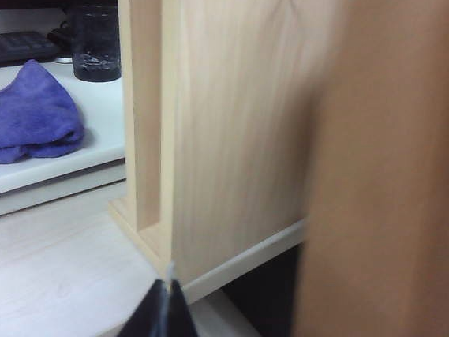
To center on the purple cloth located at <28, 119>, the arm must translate left.
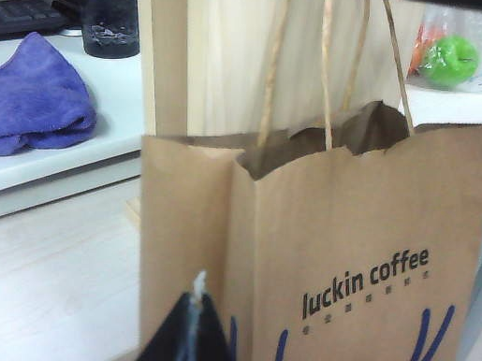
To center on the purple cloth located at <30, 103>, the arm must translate left.
